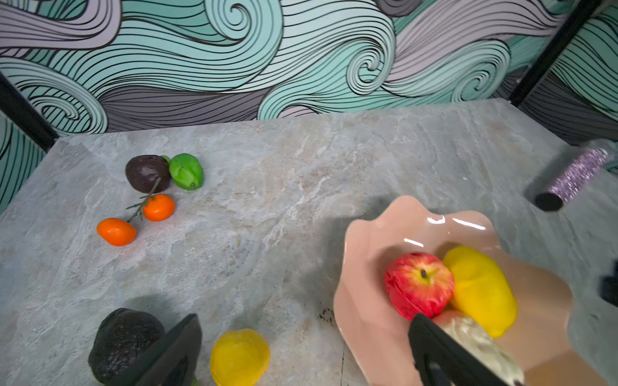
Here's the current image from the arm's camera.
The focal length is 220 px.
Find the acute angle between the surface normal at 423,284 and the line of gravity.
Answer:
12°
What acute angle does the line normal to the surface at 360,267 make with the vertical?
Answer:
45°
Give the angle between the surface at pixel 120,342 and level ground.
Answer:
5°
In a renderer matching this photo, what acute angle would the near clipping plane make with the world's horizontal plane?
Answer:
41°
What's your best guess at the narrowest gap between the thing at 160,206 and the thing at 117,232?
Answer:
2.1 cm
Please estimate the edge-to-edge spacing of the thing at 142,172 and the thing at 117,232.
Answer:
6.0 cm
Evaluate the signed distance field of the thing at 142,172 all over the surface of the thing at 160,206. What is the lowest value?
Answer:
1.6 cm
